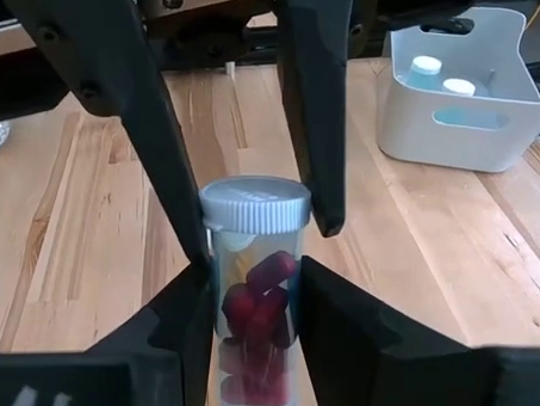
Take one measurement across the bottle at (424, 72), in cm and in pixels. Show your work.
Physical size ≈ 2.8 cm
Edges: (409, 70), (438, 74)
Size in pixels = √((438 - 409)² + (74 - 70)²) = 29 px
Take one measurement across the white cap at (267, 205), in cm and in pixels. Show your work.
Physical size ≈ 2.5 cm
Edges: (203, 205), (310, 205)
Size in pixels = 310 - 203 = 107 px
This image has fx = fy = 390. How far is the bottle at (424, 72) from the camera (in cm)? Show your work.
Depth = focal length · physical size / size in pixels = 390 · 2.8 / 29 = 37.7 cm
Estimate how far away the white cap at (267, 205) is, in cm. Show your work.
Depth = focal length · physical size / size in pixels = 390 · 2.5 / 107 = 9.1 cm
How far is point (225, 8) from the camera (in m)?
0.112
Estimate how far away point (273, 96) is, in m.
0.469
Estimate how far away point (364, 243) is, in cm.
31.8
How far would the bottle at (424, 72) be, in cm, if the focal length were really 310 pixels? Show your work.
Depth = focal length · physical size / size in pixels = 310 · 2.8 / 29 = 29.9 cm
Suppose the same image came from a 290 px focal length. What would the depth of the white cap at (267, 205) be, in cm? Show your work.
Depth = focal length · physical size / size in pixels = 290 · 2.5 / 107 = 6.8 cm
